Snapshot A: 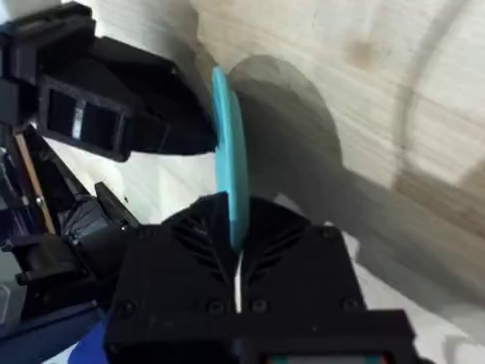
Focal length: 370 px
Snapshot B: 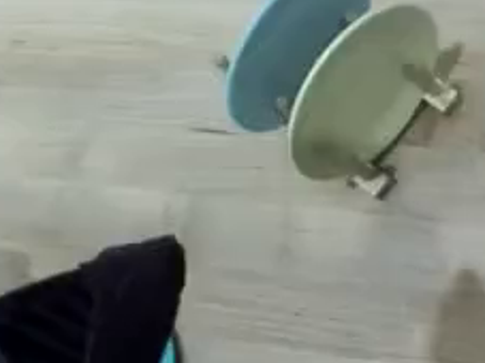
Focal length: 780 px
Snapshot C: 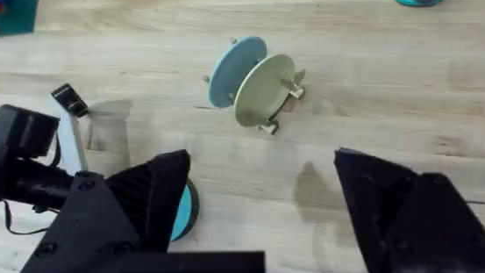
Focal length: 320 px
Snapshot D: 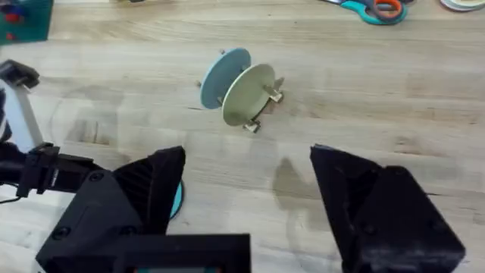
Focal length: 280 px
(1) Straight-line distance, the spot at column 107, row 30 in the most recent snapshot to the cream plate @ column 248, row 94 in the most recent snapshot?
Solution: Looks like 39.3 cm.
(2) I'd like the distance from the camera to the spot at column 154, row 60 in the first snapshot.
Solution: Approximately 25.2 cm.
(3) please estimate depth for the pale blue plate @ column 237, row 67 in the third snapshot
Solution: It's about 42.6 cm away.
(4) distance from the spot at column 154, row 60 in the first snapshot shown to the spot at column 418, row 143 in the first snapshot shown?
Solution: It comes to 17.9 cm.
